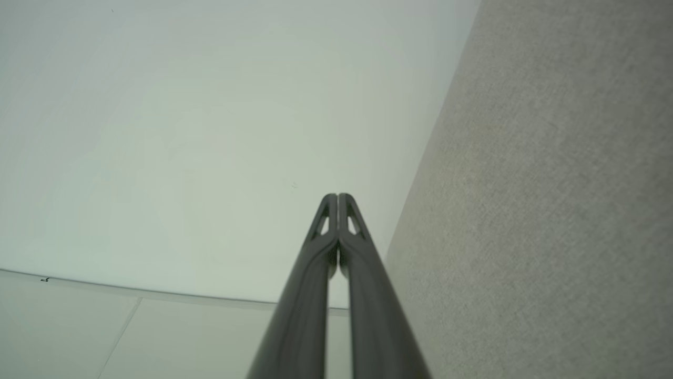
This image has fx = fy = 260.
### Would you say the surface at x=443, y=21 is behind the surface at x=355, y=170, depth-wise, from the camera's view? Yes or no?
no

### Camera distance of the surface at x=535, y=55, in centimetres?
Depth: 18.9 cm.

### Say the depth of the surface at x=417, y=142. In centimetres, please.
It's 62.0 cm away.

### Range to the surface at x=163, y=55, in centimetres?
Depth: 55.2 cm.

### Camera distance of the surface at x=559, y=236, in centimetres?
15.6 cm or so.

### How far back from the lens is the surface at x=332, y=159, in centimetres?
About 66.5 cm.

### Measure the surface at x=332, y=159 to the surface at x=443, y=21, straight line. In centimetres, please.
It comes to 37.3 cm.

